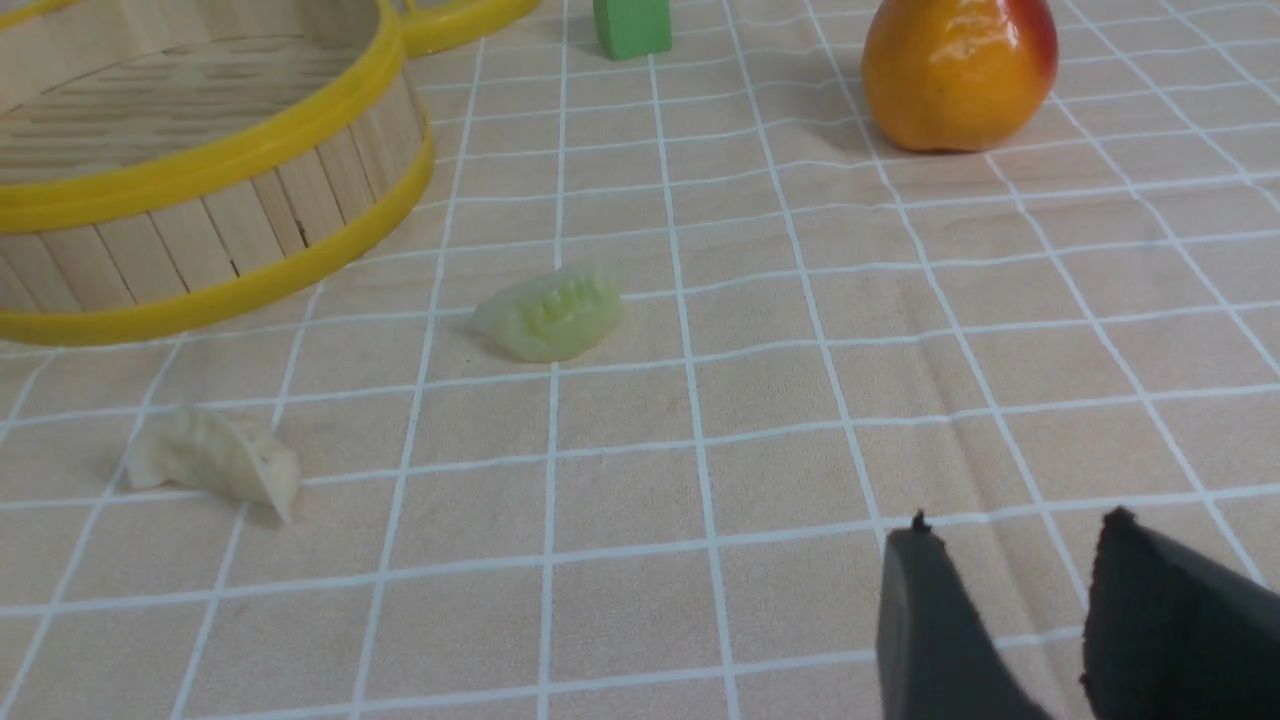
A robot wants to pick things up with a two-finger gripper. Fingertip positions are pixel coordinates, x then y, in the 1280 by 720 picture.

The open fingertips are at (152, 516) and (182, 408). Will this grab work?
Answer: Yes

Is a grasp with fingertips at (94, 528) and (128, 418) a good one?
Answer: No

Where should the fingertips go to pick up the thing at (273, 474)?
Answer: [[176, 512], [253, 412]]

